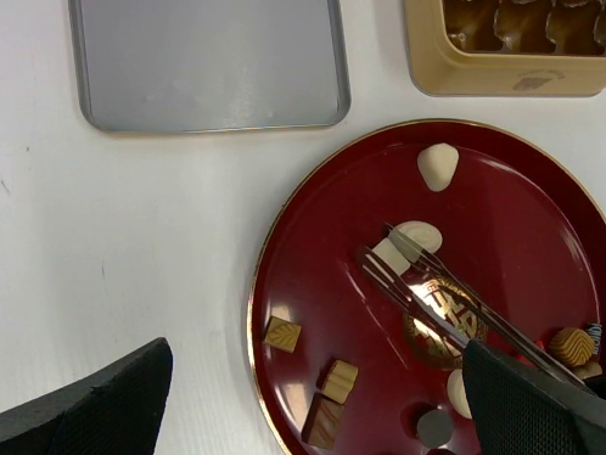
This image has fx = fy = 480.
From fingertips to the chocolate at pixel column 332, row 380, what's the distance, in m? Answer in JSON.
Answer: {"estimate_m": 0.176}
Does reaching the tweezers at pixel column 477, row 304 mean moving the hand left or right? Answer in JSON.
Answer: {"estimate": "right"}
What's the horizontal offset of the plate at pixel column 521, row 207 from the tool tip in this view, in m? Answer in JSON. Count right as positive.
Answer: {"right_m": 0.161}
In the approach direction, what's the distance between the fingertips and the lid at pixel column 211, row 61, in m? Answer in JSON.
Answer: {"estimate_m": 0.264}
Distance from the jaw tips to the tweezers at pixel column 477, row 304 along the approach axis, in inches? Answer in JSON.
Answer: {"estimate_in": 5.8}
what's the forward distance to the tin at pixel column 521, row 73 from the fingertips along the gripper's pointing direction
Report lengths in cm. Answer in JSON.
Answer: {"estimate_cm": 26.6}
